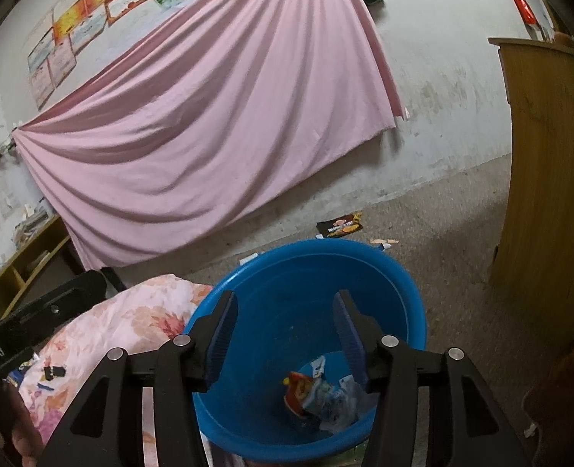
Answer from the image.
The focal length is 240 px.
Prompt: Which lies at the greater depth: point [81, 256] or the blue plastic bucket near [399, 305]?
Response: point [81, 256]

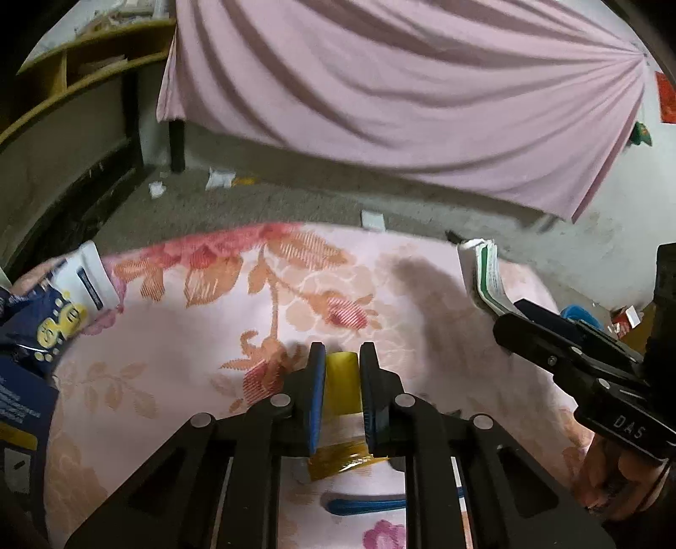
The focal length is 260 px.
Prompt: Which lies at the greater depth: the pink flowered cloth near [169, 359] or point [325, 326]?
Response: point [325, 326]

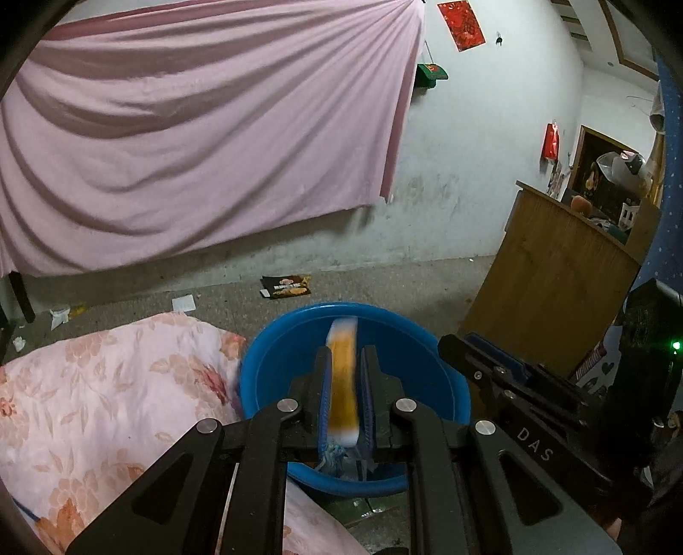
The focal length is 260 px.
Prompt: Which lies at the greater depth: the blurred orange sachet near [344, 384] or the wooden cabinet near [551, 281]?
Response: the wooden cabinet

